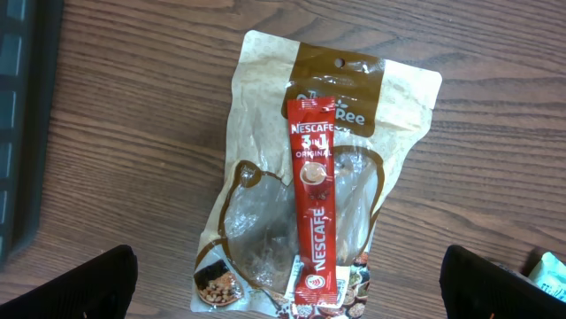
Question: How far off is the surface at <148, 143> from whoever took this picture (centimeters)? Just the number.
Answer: 24.3

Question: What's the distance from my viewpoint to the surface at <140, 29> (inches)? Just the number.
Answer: 9.0

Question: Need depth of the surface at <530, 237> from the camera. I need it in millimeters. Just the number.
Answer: 243

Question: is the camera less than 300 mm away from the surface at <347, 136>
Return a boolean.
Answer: true

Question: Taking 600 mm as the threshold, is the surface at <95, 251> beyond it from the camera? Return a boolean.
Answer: false

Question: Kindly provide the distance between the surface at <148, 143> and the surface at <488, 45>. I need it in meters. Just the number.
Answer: 0.285

